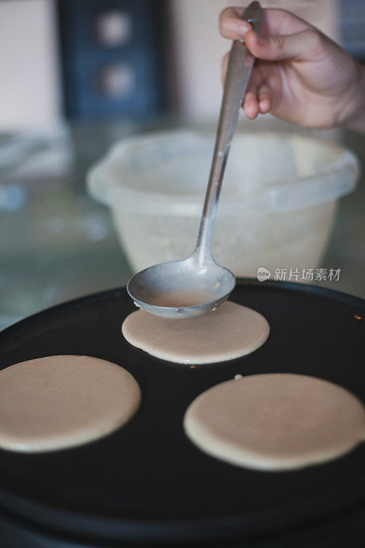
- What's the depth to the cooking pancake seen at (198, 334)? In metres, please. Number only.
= 0.706
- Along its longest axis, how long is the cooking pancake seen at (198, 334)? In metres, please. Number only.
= 0.120
